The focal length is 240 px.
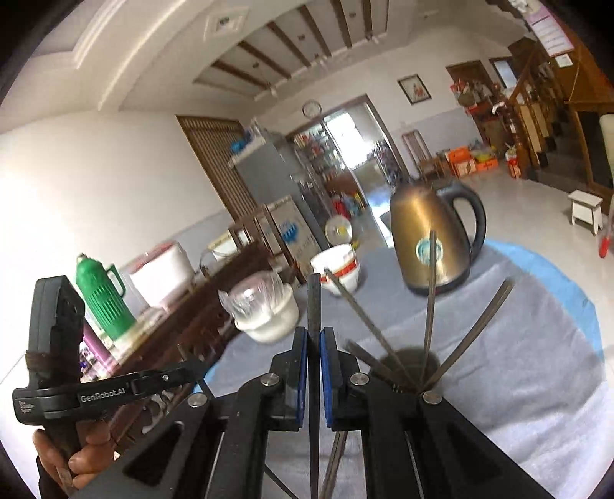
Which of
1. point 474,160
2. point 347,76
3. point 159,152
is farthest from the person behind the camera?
point 347,76

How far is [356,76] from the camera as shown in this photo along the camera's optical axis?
328.6 cm

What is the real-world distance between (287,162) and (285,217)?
3.478ft

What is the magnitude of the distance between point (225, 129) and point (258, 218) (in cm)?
241.1

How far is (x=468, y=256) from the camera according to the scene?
16.11 inches

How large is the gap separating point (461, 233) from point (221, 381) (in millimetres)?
647

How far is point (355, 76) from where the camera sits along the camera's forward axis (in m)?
3.283

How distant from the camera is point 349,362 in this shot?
3.65 inches

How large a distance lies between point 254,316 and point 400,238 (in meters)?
0.376

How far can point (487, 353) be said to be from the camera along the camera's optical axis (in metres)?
0.247

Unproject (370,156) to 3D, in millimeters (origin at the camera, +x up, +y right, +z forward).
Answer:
(2284, 1203, 4207)

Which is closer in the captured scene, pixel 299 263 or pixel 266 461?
pixel 266 461

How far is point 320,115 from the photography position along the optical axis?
12.598ft

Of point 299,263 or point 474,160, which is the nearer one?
point 299,263

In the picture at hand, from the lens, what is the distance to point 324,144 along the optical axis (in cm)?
414.9

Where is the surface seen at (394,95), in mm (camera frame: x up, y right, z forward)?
(3309, 1582, 3318)

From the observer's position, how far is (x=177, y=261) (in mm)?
699

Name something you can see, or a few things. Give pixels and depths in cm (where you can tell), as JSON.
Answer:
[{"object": "dark chopstick", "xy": [314, 299]}, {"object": "green thermos", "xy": [102, 299]}, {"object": "holder", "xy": [413, 363], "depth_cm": 31.0}]
